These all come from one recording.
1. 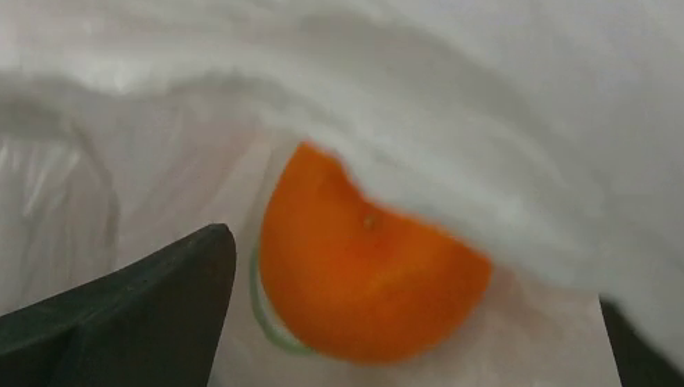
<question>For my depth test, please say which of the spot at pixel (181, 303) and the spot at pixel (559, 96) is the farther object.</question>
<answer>spot at pixel (559, 96)</answer>
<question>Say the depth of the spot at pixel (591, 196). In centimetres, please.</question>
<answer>19.2</answer>
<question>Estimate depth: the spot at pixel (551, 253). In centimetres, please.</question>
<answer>19.2</answer>
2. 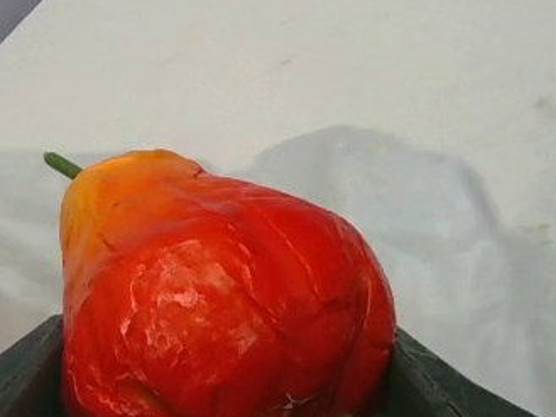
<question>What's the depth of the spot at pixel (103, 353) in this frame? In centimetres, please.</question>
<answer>11.0</answer>
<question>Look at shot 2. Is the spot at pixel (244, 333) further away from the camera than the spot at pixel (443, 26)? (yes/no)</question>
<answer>no</answer>
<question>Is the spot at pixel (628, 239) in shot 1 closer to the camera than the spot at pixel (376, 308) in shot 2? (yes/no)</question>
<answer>no</answer>
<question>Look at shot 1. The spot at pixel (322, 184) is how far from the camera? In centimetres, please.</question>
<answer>20.1</answer>
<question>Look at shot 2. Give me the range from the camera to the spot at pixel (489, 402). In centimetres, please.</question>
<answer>10.1</answer>
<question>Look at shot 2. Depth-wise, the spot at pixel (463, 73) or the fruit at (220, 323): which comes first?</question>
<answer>fruit at (220, 323)</answer>
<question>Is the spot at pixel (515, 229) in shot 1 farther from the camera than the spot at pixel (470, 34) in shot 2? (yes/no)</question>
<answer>no</answer>
